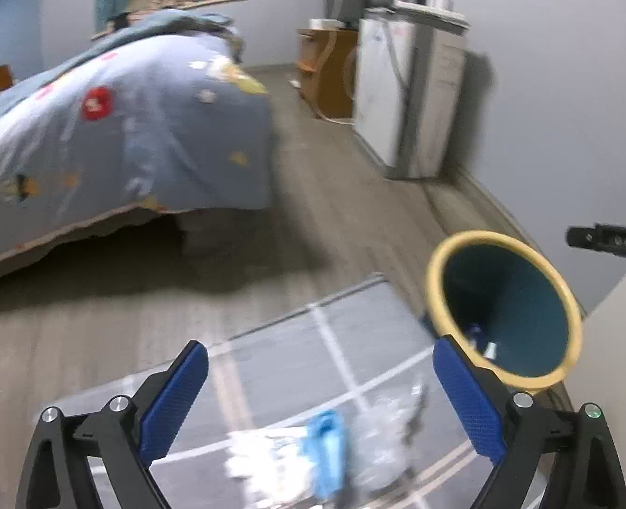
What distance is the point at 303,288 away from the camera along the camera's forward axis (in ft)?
2.152

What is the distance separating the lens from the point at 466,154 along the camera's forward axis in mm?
898

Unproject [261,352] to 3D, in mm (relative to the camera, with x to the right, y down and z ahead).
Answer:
(-58, 109, 304)

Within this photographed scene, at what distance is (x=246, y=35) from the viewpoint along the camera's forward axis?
7.277ft

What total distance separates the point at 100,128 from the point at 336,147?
0.938 metres

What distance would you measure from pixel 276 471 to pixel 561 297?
0.454m

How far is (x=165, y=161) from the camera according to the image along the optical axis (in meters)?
0.472

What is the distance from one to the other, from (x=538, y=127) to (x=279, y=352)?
0.841 metres

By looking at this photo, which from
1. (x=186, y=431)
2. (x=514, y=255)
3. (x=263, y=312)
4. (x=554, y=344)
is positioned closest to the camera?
(x=186, y=431)

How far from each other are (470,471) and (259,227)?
742 millimetres

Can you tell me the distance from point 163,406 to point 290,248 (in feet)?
2.228

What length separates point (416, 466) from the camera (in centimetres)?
21.3

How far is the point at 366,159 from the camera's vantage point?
109.4cm

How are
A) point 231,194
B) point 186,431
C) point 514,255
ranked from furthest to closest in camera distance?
1. point 231,194
2. point 514,255
3. point 186,431

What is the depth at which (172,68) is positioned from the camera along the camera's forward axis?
41.7cm

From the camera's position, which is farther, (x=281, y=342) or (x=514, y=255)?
(x=514, y=255)

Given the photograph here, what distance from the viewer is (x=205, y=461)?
218mm

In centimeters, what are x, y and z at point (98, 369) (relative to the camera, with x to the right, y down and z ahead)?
(-49.2, 25.5, 48.1)

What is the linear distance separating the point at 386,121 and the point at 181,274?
2.653 ft

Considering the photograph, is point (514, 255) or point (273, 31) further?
point (273, 31)

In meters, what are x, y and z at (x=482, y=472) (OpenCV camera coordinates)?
(0.174, 0.225, 0.193)

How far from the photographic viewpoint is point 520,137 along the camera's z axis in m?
0.632
